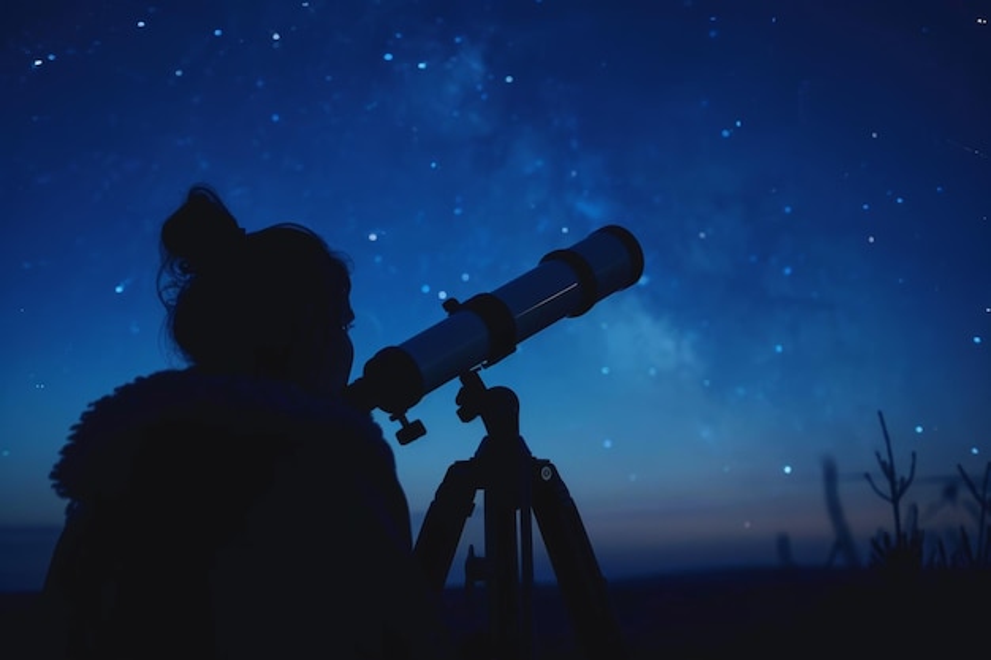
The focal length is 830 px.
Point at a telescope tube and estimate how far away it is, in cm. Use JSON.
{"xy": [497, 320], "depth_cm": 120.4}
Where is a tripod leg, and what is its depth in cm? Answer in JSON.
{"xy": [445, 523], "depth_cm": 109.6}
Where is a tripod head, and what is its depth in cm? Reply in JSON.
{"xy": [488, 405], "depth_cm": 112.9}
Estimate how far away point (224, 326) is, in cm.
72.7
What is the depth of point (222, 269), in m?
0.759
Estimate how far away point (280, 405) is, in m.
0.629
